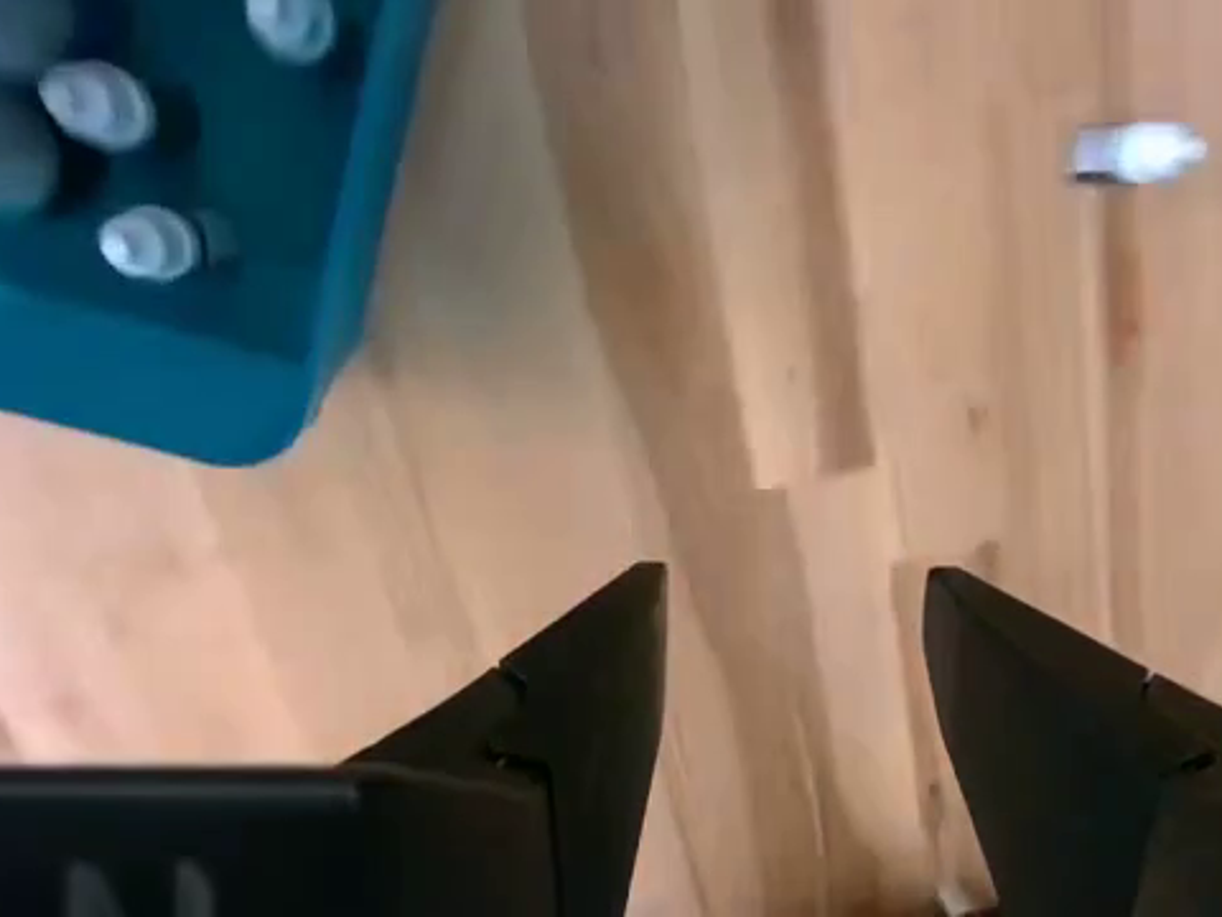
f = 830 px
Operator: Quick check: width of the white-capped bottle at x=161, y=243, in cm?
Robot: Approximately 2.0 centimetres.
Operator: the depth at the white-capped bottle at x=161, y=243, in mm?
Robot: Close to 206 millimetres.
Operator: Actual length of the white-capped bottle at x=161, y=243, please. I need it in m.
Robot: 0.034 metres.
